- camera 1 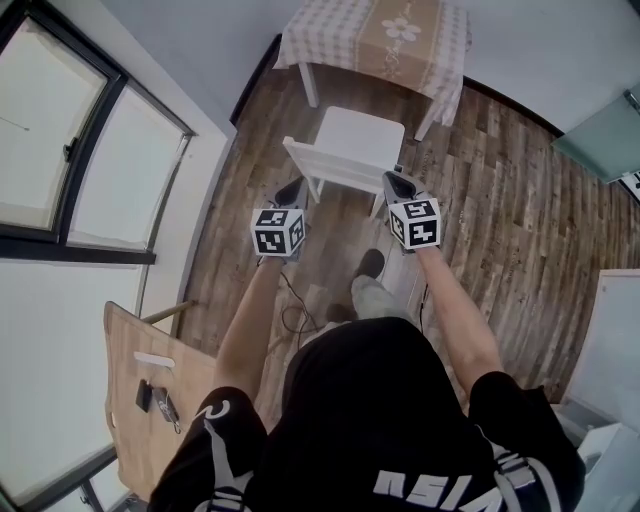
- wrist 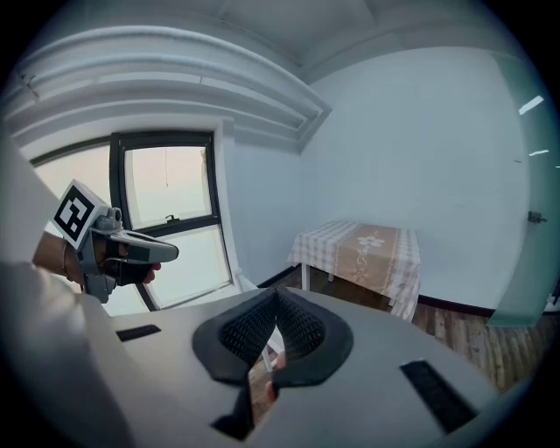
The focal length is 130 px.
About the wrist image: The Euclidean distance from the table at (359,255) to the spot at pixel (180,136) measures 64.5 inches.
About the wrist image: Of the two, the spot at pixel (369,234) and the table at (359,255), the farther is the spot at pixel (369,234).
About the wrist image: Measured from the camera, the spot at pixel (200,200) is 46.1 inches away.
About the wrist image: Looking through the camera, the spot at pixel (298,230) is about 67.4 inches away.
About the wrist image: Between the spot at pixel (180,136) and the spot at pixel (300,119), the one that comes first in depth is the spot at pixel (180,136).
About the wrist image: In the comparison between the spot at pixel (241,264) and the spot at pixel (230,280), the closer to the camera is the spot at pixel (241,264).
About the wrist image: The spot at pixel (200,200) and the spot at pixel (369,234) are 58.6 inches apart.
